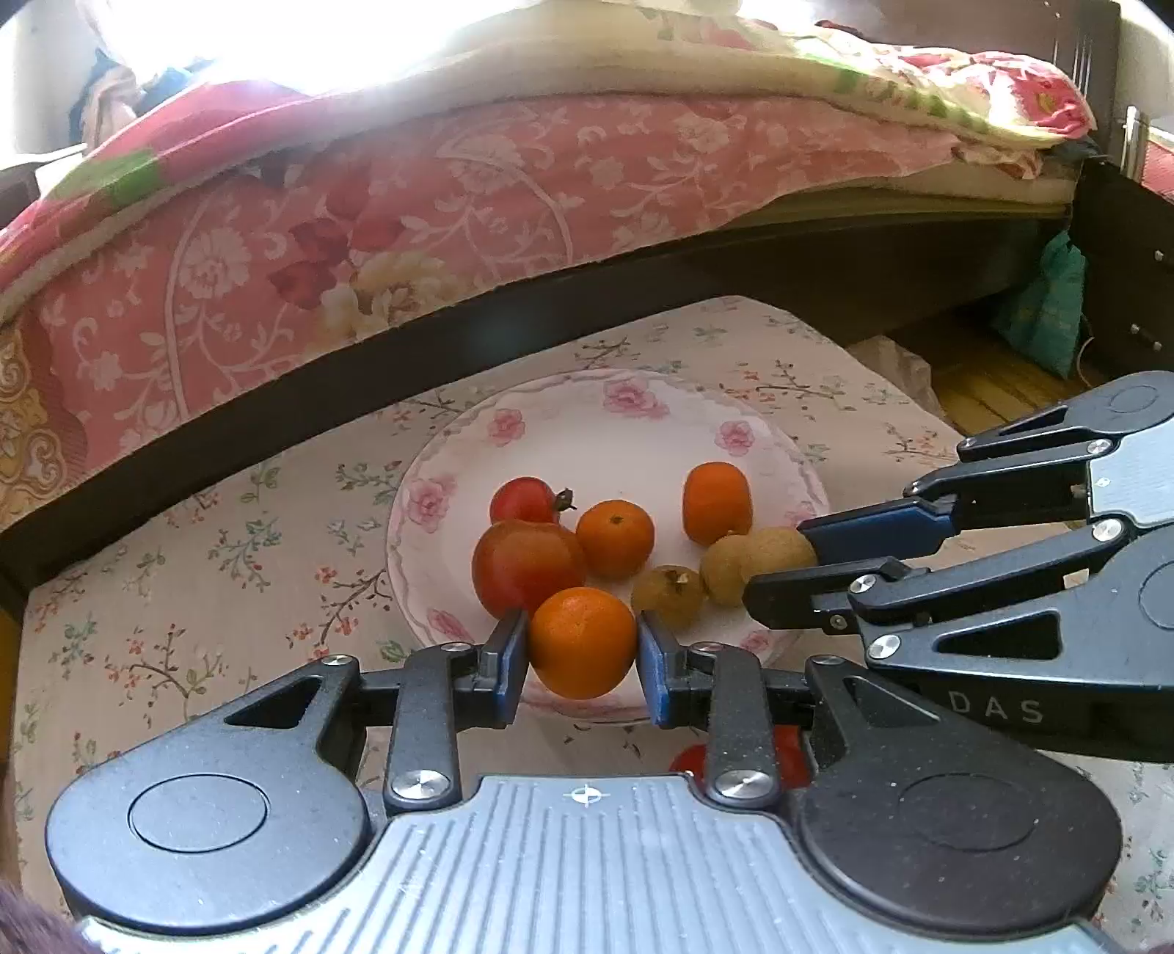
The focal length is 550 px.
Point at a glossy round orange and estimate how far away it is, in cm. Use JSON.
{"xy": [582, 641], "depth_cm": 13.1}
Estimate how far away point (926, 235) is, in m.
0.502
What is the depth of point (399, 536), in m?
0.214
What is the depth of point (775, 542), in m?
0.171
